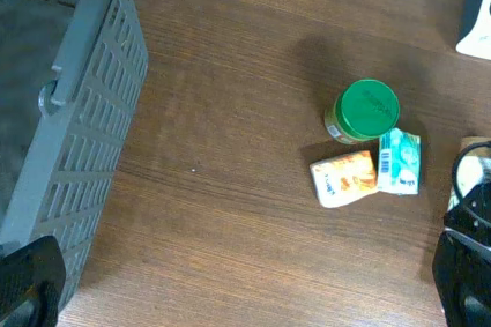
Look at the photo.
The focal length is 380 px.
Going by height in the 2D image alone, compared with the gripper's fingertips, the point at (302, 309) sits lower.
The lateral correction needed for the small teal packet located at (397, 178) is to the right.
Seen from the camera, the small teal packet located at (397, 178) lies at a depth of 17.7 inches.
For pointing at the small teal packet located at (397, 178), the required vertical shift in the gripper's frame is down.
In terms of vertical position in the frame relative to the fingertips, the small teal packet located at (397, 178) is further up.
